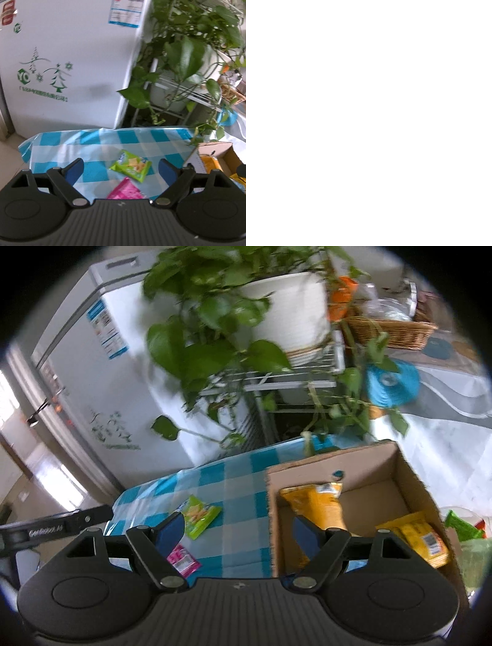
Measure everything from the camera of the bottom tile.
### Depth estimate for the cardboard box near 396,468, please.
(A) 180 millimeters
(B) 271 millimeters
B

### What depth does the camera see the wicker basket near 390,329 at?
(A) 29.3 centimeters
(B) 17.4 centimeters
A

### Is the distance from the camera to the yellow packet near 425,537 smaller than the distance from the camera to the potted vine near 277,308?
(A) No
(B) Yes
B

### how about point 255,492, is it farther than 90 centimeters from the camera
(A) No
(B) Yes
A

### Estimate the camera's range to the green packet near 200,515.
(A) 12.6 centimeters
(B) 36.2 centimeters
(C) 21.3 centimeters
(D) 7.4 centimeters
B

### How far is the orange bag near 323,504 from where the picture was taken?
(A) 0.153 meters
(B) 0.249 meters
B

